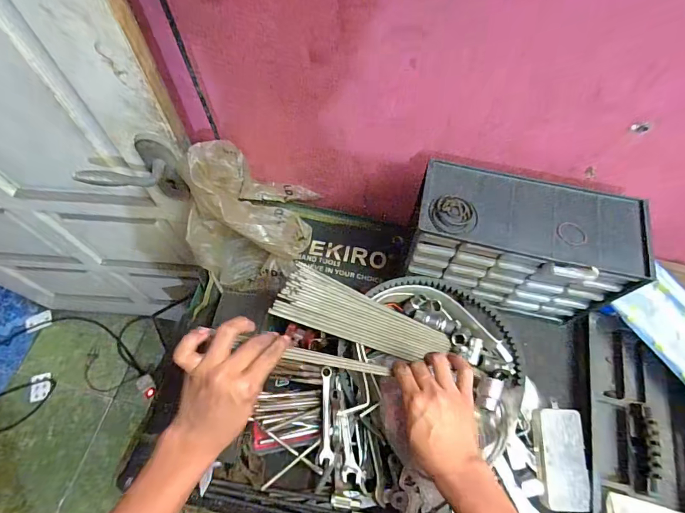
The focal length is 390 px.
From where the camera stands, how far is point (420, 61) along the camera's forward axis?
0.457 metres

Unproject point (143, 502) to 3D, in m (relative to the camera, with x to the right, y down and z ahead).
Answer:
(-0.184, 0.227, 0.358)

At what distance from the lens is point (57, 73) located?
465 mm

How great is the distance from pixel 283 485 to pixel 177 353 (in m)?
0.288

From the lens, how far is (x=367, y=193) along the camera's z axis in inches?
28.57

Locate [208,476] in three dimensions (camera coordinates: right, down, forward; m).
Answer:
(-0.184, 0.302, 0.533)

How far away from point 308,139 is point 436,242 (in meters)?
0.263

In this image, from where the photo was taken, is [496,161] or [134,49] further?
[496,161]

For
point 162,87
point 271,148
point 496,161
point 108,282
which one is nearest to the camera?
point 162,87

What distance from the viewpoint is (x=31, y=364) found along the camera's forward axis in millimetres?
1329

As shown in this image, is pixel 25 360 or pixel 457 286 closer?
pixel 457 286

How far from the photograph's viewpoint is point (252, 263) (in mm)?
698

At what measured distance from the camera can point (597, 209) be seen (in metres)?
0.521

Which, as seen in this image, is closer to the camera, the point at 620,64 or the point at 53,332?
the point at 620,64

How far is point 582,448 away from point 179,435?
0.541 meters

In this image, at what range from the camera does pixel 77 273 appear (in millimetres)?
1154

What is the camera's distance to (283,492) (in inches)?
21.29

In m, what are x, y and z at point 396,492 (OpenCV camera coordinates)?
(0.074, 0.323, 0.531)

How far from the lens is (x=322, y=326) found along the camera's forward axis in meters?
0.538

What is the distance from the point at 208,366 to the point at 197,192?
12.17 inches

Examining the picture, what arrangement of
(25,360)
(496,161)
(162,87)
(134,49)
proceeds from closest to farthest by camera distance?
(134,49) → (162,87) → (496,161) → (25,360)

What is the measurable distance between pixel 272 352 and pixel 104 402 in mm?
1167

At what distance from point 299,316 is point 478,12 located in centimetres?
40.8
